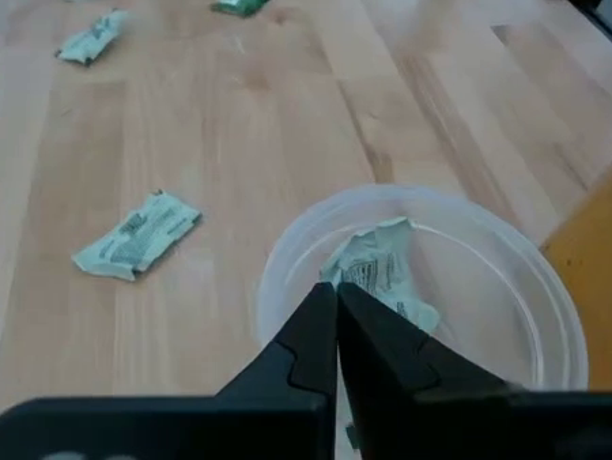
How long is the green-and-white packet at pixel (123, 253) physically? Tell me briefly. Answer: About 5.4 cm, I think.
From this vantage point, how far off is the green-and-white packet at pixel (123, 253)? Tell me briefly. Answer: It's roughly 21.0 cm from the lens.
